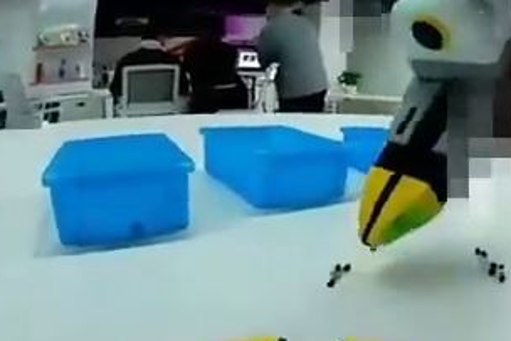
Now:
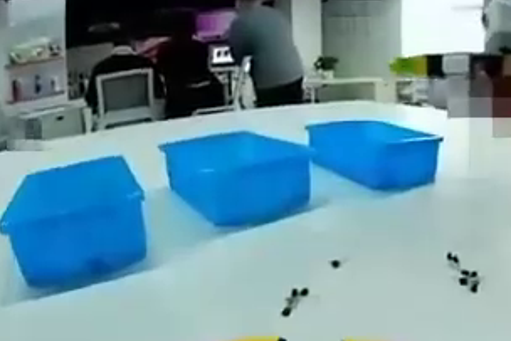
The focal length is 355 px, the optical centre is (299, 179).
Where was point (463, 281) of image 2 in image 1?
[491, 272]
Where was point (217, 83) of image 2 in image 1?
[243, 86]
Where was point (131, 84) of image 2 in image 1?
[157, 79]
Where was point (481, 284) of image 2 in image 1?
[507, 277]
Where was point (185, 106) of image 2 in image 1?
[209, 105]
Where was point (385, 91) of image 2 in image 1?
hidden
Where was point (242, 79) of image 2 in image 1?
[266, 86]
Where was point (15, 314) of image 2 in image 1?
[46, 268]
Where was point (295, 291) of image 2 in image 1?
[338, 266]
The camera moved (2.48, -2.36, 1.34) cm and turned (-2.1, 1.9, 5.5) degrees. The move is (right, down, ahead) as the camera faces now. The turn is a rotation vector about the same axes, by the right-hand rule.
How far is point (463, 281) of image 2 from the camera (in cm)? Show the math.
In image 1: (491, 272)
Lens distortion: too large to triangulate
Depth by eye ≈ 21.6 cm
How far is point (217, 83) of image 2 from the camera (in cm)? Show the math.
In image 1: (243, 86)
Lens distortion: too large to triangulate
Depth by eye ≈ 238.5 cm
